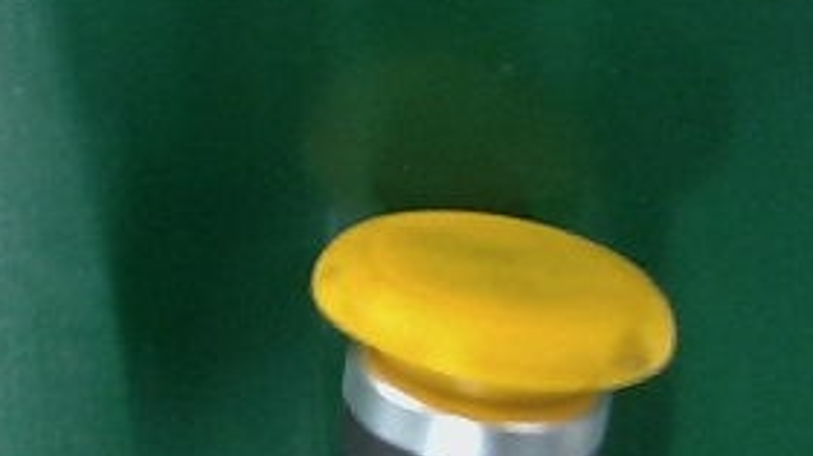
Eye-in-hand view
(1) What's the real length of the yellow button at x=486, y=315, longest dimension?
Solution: 1.5 in
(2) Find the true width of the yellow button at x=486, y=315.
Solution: 0.9 in
